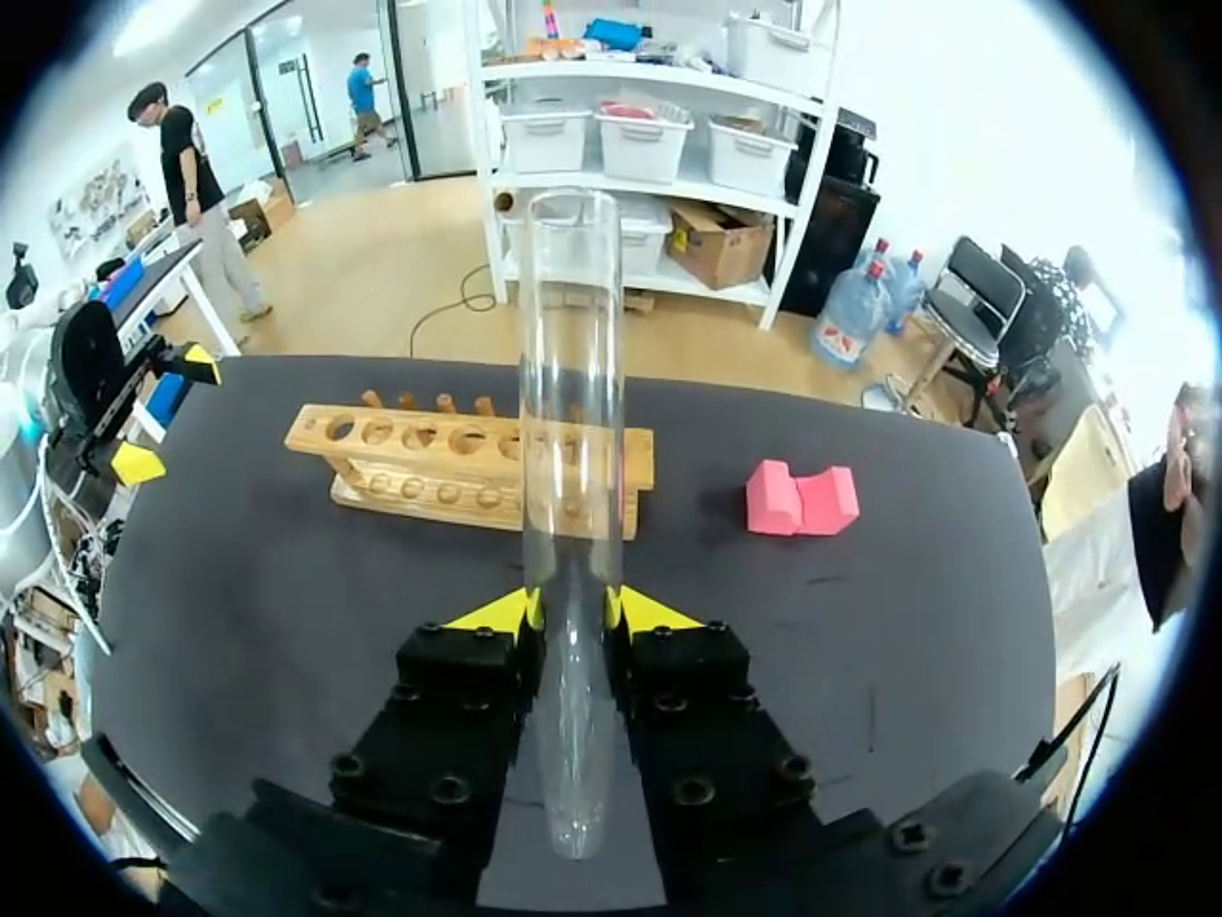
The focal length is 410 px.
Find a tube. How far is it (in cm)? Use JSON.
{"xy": [569, 295], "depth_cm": 9.1}
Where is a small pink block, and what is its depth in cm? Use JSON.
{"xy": [774, 505], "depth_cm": 25.5}
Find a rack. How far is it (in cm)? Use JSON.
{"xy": [760, 295], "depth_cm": 147.5}
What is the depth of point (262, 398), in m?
0.34
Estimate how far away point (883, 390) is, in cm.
137.6
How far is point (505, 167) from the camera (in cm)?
118.0
